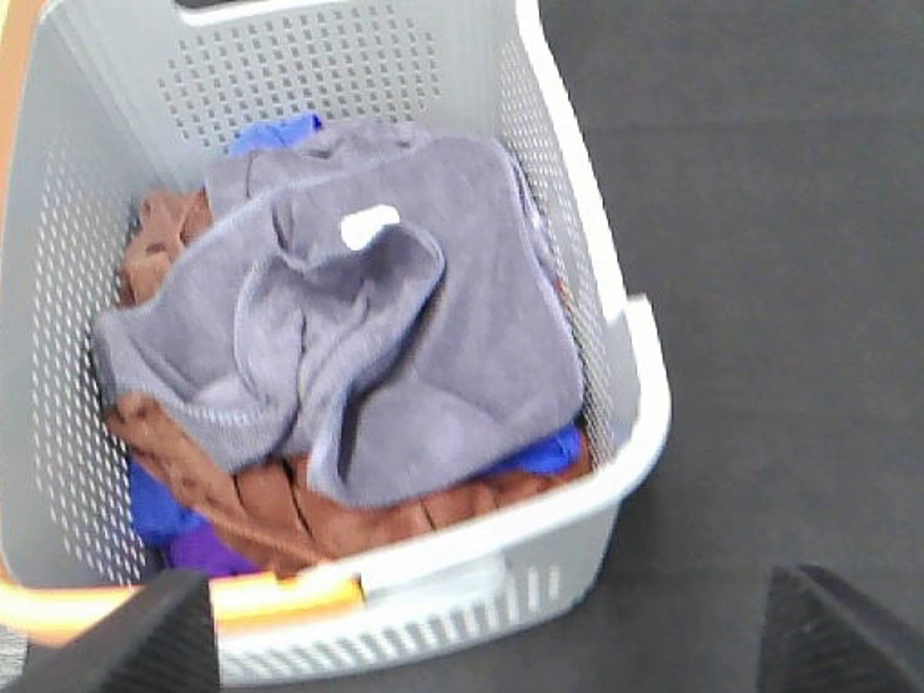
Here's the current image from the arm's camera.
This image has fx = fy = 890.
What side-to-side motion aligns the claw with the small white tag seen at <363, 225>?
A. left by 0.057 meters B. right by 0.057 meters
A

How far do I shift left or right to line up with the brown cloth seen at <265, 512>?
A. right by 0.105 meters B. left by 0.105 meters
B

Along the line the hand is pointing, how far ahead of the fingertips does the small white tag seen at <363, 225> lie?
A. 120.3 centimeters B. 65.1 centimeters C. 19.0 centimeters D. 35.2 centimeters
D

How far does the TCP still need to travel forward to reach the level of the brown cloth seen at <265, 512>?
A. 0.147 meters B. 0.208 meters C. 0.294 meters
C

